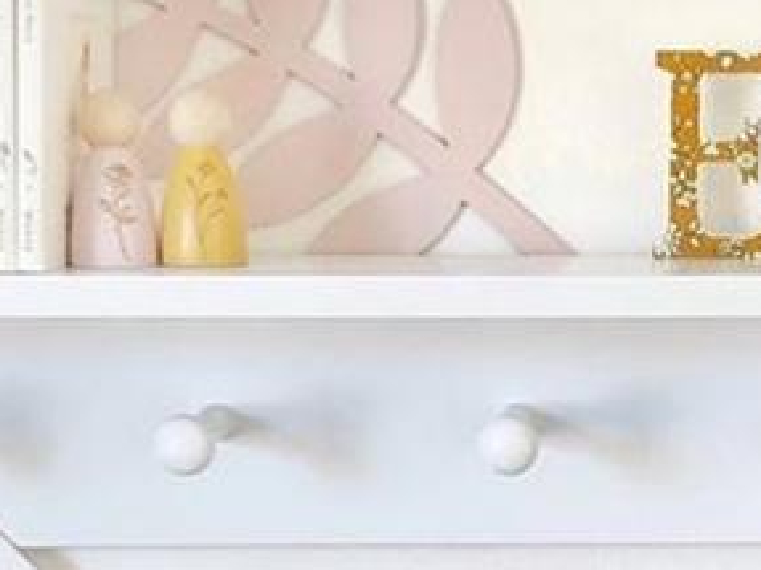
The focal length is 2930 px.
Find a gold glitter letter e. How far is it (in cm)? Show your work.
Position in the image: (717, 152)
Endpoints: (717, 49), (719, 255)
Size in pixels = √((719 - 717)² + (255 - 49)²) = 206 px
Actual size ≈ 7.6 cm
Depth = focal length × actual size / size in pixels = 2930 × 7.6 / 206 = 108.1 cm
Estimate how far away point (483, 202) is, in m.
1.100
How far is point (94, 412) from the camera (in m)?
1.093
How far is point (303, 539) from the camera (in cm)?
109.9
